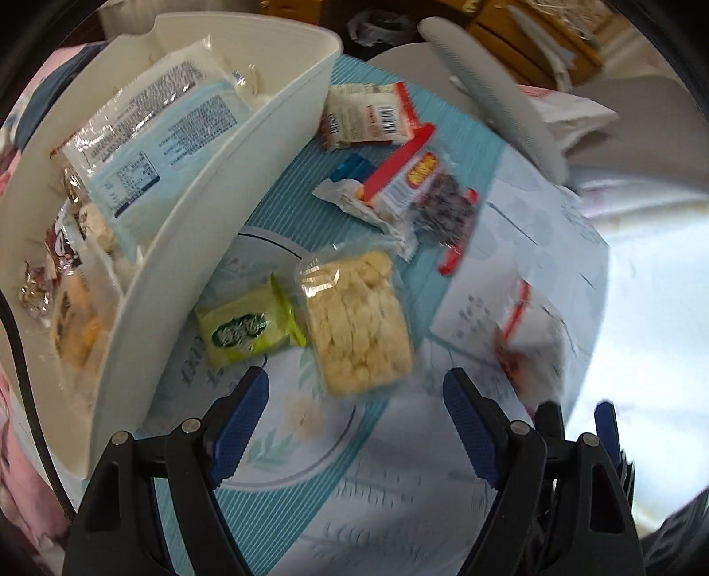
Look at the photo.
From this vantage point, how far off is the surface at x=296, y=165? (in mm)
183
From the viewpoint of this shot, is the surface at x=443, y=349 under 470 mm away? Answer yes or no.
yes
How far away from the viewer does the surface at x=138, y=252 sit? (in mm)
157
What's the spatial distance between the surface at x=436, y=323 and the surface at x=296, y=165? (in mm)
155
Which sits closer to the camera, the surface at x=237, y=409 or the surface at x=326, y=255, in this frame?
surface at x=237, y=409
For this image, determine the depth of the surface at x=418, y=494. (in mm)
185
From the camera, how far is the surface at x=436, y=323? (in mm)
192
